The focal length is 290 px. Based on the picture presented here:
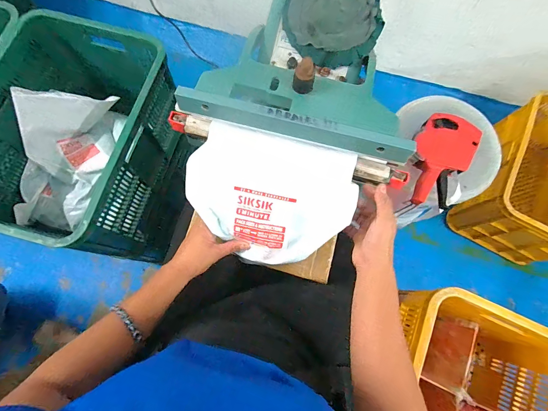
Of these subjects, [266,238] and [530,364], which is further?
[530,364]

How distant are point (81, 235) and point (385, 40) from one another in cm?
118.5

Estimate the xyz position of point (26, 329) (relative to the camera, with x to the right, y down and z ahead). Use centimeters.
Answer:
(-82.8, 41.3, 97.6)

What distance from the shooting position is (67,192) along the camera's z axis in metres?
0.789

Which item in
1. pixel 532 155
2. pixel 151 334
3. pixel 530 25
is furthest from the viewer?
pixel 532 155

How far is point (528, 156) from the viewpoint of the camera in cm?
126.3

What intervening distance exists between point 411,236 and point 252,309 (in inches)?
37.72

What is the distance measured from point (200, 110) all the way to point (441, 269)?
48.66 inches

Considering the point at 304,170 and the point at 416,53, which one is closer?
the point at 304,170

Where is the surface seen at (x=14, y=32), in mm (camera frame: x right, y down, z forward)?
(-599, -398, 650)

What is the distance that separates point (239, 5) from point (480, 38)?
0.930 meters

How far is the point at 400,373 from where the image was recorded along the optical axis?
359mm

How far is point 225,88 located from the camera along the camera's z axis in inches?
17.05

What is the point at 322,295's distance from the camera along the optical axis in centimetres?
53.6

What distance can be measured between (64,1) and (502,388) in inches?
83.90

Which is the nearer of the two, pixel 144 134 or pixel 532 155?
pixel 144 134

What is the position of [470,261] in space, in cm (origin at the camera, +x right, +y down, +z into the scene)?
(81.4, 23.3, 124.6)

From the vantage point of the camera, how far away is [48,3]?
4.137ft

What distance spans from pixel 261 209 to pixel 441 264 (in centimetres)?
112.1

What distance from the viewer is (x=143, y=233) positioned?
2.716 ft

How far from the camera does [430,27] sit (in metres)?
1.044

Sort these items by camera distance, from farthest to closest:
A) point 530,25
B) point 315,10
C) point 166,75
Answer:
point 530,25 > point 166,75 > point 315,10

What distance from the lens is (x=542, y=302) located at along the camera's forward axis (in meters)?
1.217
